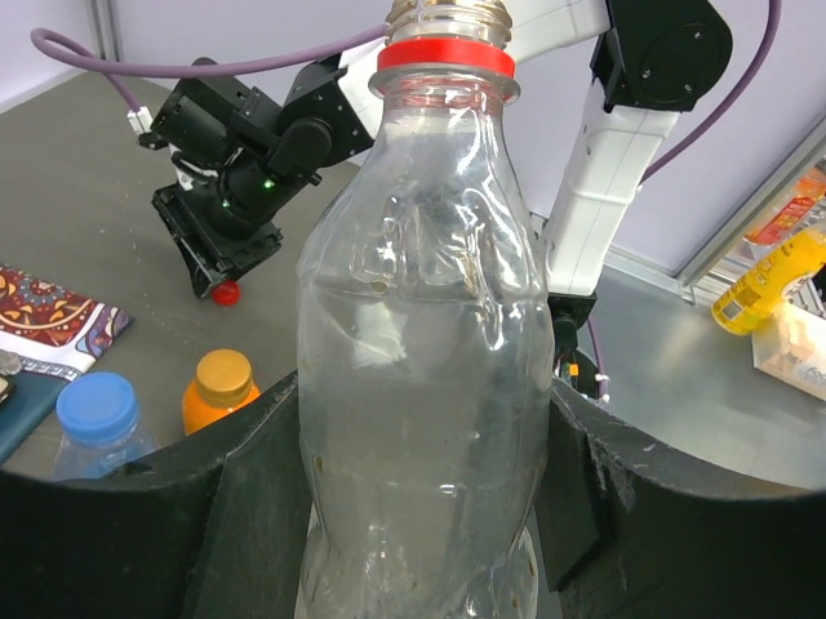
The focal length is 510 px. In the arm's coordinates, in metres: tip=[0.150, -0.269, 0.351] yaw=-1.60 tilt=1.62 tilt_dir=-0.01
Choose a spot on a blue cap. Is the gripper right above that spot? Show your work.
Blue cap: pixel (98, 412)
Spot straight below the gripper: (422, 375)
Gap right in the picture ≈ -0.126 m
Gap up in the picture ≈ 0.033 m, after correcting for the viewing angle (in raw pixels, the point is below the landing spot)
Picture right, in the arm's axes = (cos(yaw), sin(yaw)) = (cos(-1.60), sin(-1.60)) = (-0.029, -1.000)
Picture up, in the arm's axes = (-sin(yaw), cos(yaw)) = (1.000, -0.029)
Move = gap right × picture right + gap up × picture up = -0.126 × (-0.029, -1.000) + 0.033 × (1.000, -0.029) = (0.037, 0.125) m
Target = tip + move = (0.150, -0.269) + (0.037, 0.125) = (0.187, -0.144) m
Length of the move = √(0.037² + 0.125²) = 0.130 m
Lined up (within 0.02 m)? 0.130 ≥ 0.02, so no
